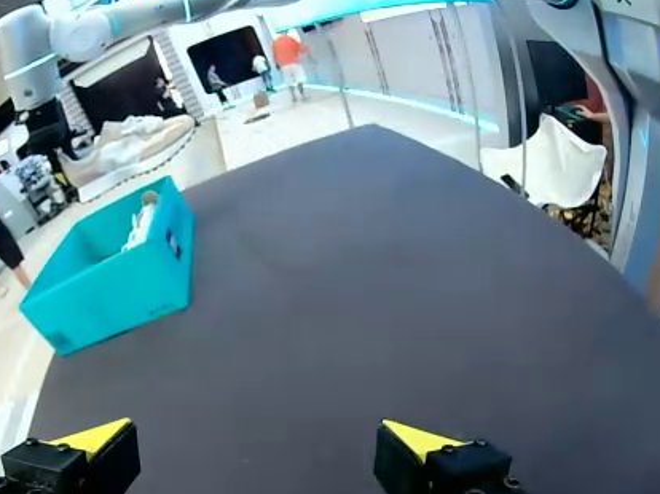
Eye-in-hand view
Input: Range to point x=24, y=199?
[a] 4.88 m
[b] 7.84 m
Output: [a]
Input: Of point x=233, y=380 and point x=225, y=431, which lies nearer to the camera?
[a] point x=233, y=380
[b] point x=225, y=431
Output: [b]
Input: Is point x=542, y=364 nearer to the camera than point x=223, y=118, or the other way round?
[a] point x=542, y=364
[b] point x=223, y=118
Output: [a]
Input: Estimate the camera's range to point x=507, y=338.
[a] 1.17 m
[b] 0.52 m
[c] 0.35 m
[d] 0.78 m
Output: [c]
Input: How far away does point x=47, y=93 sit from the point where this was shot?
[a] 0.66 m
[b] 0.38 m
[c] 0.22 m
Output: [b]
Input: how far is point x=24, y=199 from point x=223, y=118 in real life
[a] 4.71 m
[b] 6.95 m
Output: [a]
